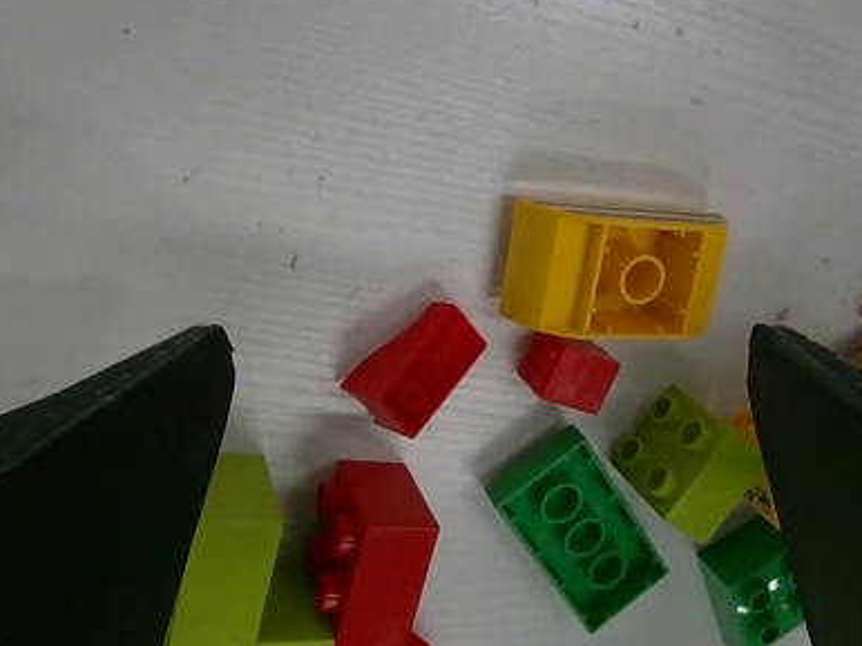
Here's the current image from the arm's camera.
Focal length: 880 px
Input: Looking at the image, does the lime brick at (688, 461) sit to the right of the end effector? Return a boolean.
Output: true
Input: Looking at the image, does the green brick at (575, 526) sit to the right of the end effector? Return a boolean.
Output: true
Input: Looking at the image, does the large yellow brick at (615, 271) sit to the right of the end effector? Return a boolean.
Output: true
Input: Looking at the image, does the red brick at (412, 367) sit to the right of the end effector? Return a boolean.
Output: false
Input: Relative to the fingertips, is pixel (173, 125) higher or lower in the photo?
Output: higher
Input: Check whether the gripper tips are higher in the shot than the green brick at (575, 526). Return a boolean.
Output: true
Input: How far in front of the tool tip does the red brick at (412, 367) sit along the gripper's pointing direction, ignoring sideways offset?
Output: roughly 3.3 cm
